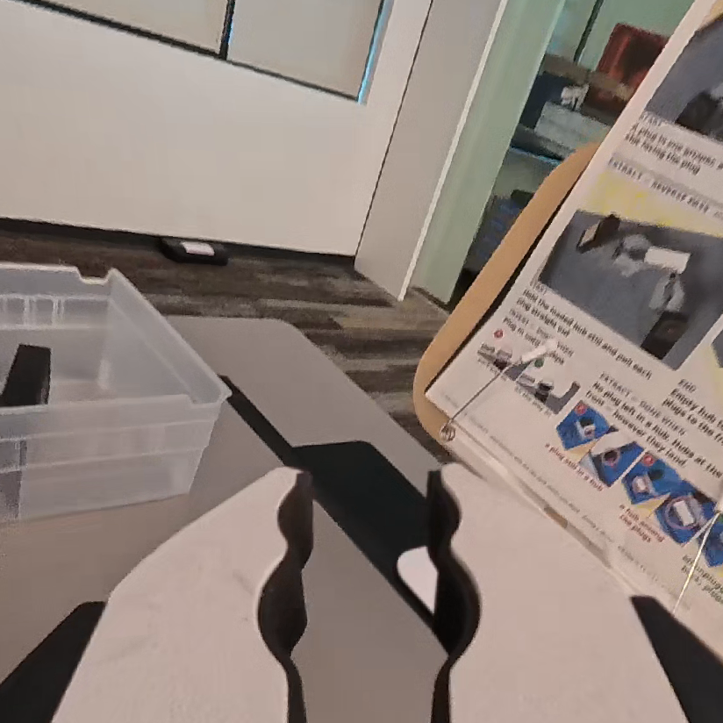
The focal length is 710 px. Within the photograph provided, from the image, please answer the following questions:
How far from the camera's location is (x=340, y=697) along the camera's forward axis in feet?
1.399

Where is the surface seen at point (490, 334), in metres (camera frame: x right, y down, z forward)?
(0.093, -0.012, 0.523)

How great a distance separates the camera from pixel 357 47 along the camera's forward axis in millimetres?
3539

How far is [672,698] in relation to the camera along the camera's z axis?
72mm

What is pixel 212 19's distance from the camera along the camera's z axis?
10.242 feet

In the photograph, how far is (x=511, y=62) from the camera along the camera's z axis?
360.0 cm

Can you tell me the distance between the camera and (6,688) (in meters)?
0.076

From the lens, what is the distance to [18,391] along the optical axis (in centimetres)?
54.7

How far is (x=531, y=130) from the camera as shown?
149.07 inches

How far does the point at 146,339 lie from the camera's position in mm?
624
